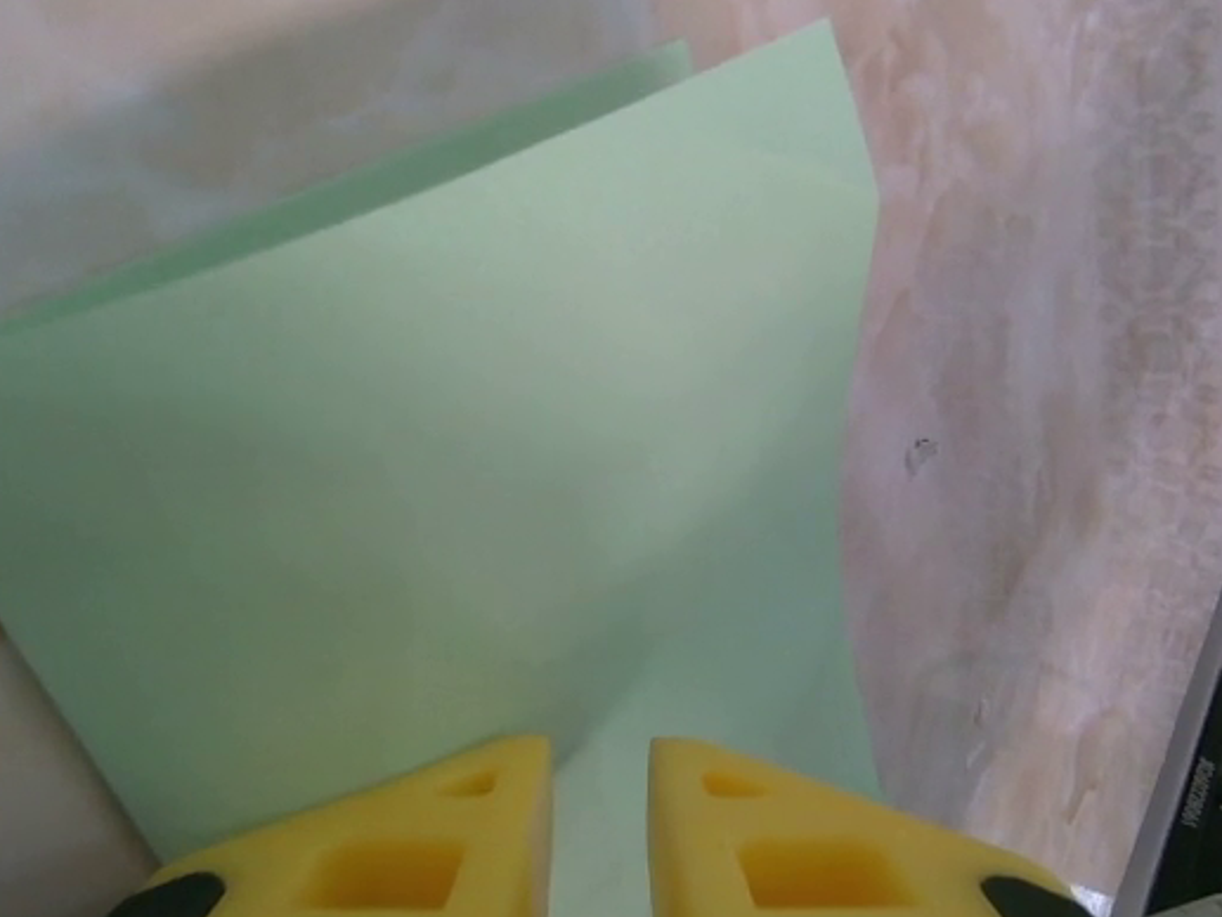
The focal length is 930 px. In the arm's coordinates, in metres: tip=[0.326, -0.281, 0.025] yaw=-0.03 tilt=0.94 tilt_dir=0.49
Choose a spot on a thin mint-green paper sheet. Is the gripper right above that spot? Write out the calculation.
Thin mint-green paper sheet: at (414, 480)
Where the gripper would land: (546, 761)
Gap right in the picture ≈ -0.018 m
Gap up in the picture ≈ 0.031 m
Picture right, in the arm's axes = (cos(yaw), sin(yaw)) = (cos(-0.03), sin(-0.03)) = (1.000, -0.030)
Picture up, in the arm's axes = (-sin(yaw), cos(yaw)) = (0.030, 1.000)
Move = gap right × picture right + gap up × picture up = -0.018 × (1.000, -0.030) + 0.031 × (0.030, 1.000) = (-0.017, 0.032) m
Goal = tip + move = (0.326, -0.281) + (-0.017, 0.032) = (0.309, -0.249) m
Distance to move = √((-0.017)² + 0.032²) = 0.036 m
Lined up (within 0.02 m)? 0.036 ≥ 0.02, so no
